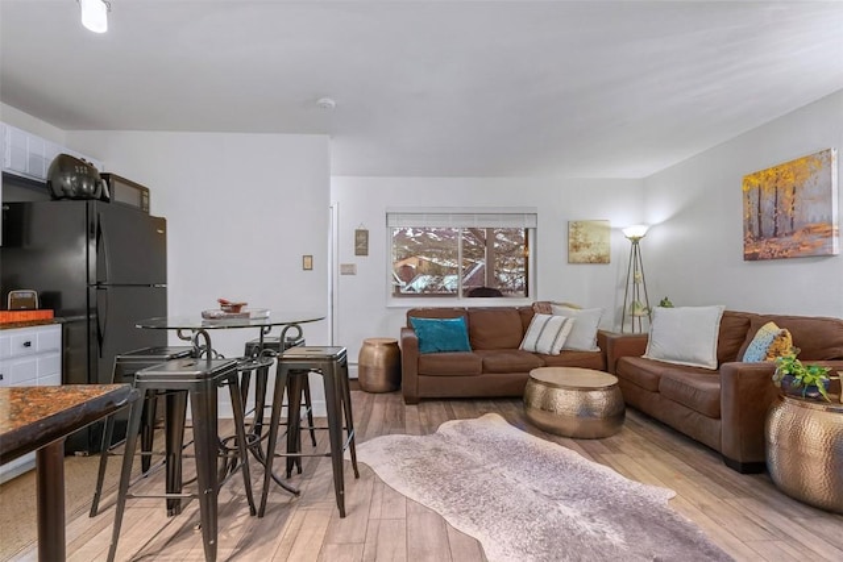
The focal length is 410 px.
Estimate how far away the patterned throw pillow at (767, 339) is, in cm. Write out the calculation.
Edges: (745, 348), (793, 347)
Physical size ≈ 31.0 cm
Size in pixels = sqrt((793 - 745)^2 + (348 - 347)^2) = 48 px
Distance = focal length * physical size / size in pixels = 410 * 31.0 / 48 = 264.8 cm
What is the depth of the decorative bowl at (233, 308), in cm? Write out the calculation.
Edges: (219, 306), (247, 305)
Physical size ≈ 14.6 cm
Size in pixels = sqrt((247 - 219)^2 + (306 - 305)^2) = 28 px
Distance = focal length * physical size / size in pixels = 410 * 14.6 / 28 = 213.8 cm
